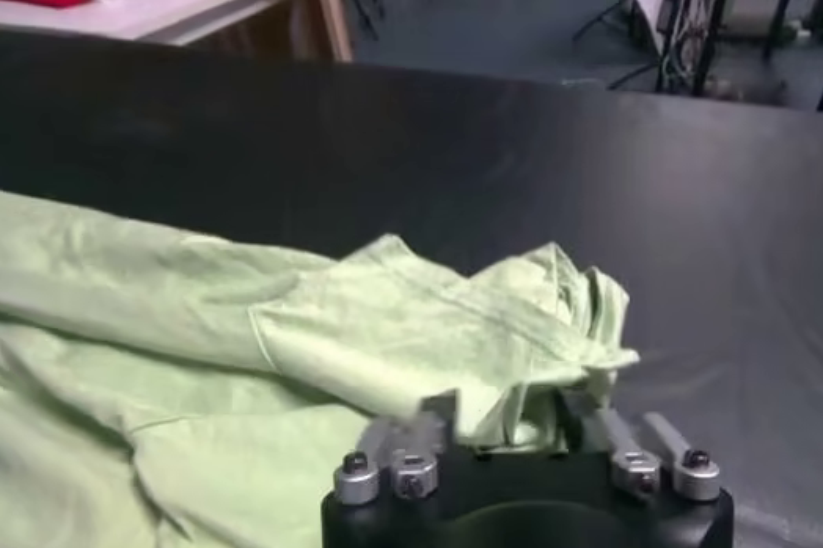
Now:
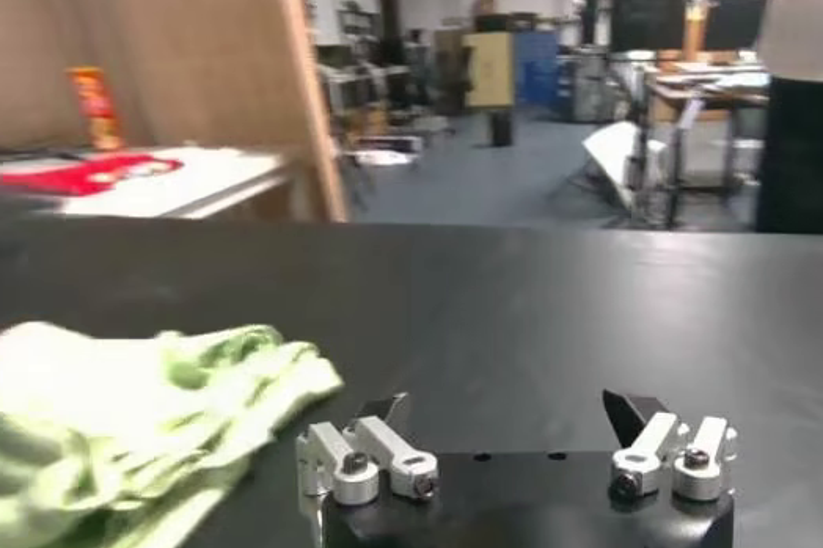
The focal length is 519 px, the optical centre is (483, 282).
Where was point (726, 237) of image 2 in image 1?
[739, 109]
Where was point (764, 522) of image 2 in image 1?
[696, 403]
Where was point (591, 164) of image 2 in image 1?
out of view
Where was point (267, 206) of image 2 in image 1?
[265, 30]
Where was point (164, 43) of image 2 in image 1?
out of view
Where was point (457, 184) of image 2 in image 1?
[477, 14]
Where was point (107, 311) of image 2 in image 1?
[96, 149]
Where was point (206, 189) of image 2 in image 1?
[192, 8]
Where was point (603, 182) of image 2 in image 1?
[638, 22]
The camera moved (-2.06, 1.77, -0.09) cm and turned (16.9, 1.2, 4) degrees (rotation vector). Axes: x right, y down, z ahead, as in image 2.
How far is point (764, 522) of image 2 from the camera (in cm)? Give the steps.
Match in image 1: (696, 403)
Lens distortion: small
Without the rotation = (696, 403) rotated by (-16.9, -1.2, -4) degrees = (722, 562)
Disparity in x = 722 - 764 = -42 px
Pixels from centre = 722 - 483 = 239 px
Depth = (focal length * move right - pixels from centre * move ahead) / disparity = (519 * (-2.06) - 239 * (-0.09)) / (-42) = (-1069.14 - (-21.51)) / (-42) = -1047.63 / (-42) = 24.9 cm
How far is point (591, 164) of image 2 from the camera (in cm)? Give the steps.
Match in image 1: out of view, so can't triangulate
Depth by eye ~ 386.4 cm
